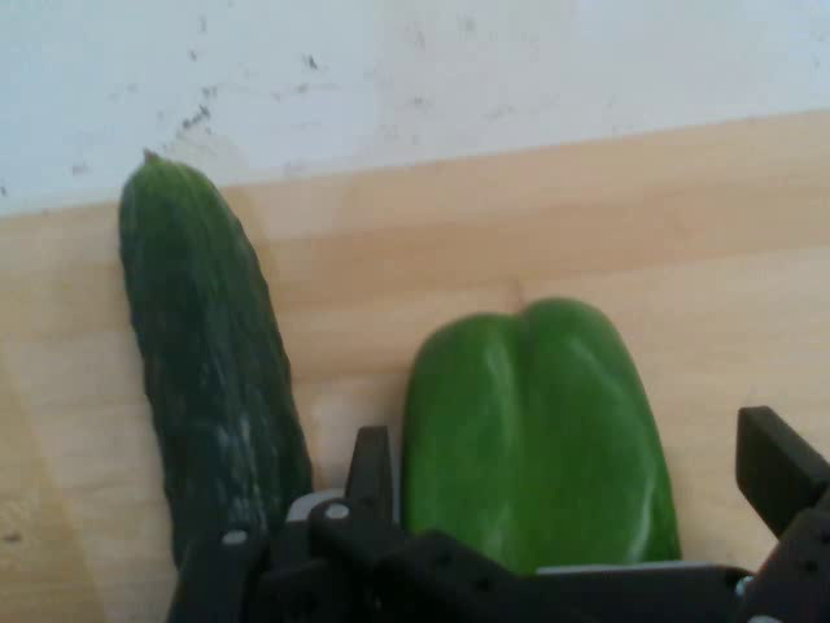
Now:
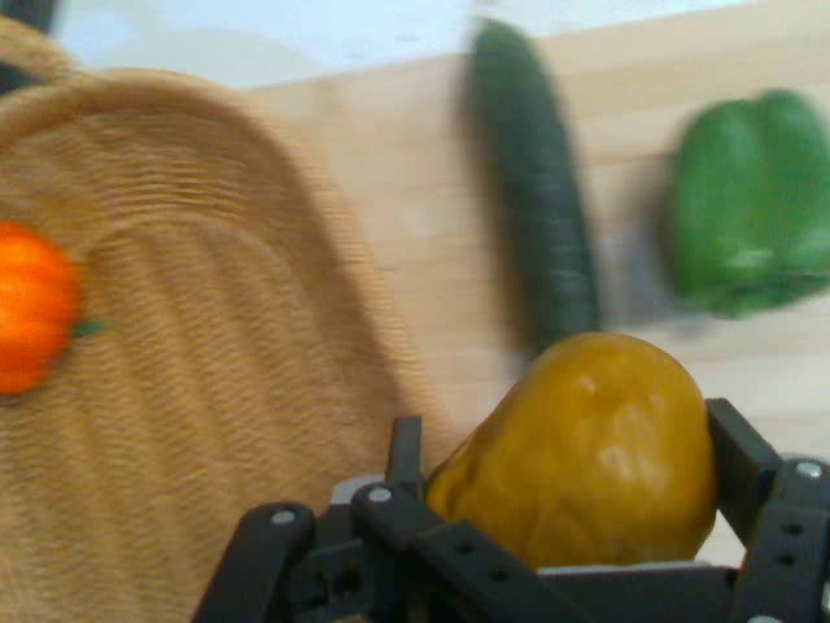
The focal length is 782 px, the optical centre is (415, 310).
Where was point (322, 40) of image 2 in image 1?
out of view
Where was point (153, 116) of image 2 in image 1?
out of view
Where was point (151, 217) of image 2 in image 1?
out of view
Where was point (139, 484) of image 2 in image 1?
out of view
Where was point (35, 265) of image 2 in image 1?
out of view
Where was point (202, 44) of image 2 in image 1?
out of view
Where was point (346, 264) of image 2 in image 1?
out of view
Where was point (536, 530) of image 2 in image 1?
out of view
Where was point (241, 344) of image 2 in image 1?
out of view
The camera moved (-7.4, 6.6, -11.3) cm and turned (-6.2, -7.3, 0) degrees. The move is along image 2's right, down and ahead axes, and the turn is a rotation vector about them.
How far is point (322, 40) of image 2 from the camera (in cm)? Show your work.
In image 1: out of view, so can't triangulate
Depth by eye ≈ 40.4 cm
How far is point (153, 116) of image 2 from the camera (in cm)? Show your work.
In image 1: out of view, so can't triangulate
Depth by eye ≈ 36.8 cm
